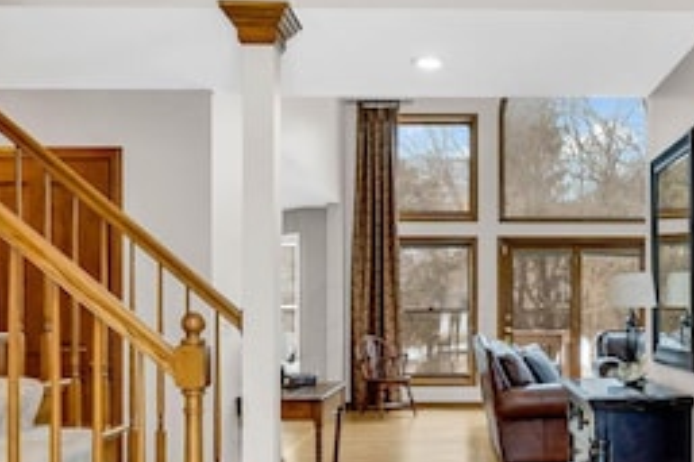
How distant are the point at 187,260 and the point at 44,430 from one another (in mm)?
1967

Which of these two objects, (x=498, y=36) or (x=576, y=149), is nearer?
(x=498, y=36)

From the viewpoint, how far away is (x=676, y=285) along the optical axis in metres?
3.76

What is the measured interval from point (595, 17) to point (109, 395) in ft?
10.9

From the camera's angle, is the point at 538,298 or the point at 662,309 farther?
the point at 538,298

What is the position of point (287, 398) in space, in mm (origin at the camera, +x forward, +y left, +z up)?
(4602, 297, -906)

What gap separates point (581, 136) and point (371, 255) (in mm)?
2806

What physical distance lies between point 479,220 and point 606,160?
162 cm

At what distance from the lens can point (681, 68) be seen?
3838mm

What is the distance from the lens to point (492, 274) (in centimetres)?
970

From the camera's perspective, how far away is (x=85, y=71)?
4.37 metres

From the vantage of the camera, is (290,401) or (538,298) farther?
(538,298)

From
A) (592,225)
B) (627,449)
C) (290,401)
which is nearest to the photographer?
(627,449)

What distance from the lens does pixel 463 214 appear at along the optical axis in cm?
980

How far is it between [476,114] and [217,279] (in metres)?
5.65

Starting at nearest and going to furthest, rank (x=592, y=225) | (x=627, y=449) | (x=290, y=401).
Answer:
(x=627, y=449) → (x=290, y=401) → (x=592, y=225)

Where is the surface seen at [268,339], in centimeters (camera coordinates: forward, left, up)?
(355, 30, -45)

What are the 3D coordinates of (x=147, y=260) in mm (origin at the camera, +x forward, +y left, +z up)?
(4970, 1077, -182)

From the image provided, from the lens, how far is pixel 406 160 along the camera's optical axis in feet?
32.7

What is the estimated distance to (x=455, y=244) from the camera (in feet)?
32.2

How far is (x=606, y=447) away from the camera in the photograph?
138 inches

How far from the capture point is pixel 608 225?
31.3ft

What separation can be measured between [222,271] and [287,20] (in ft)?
5.98
